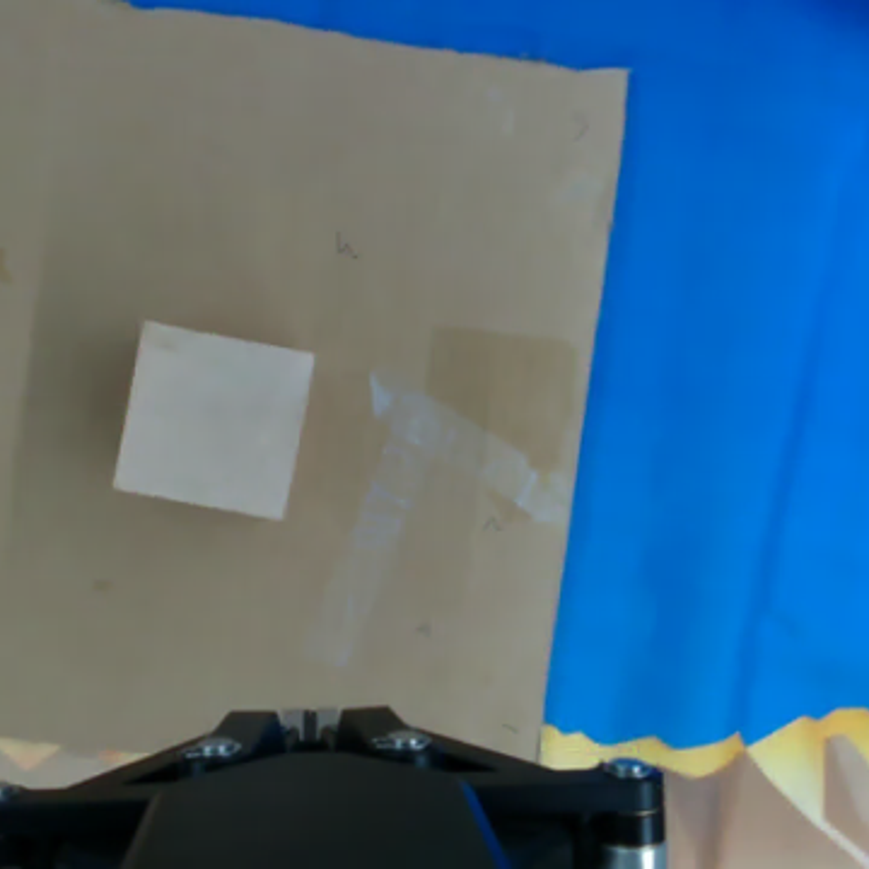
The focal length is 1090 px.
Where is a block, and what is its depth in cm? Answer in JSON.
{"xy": [220, 387], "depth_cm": 36.8}
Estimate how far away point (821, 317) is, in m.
0.440
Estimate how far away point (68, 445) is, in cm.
42.9
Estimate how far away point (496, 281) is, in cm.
43.1
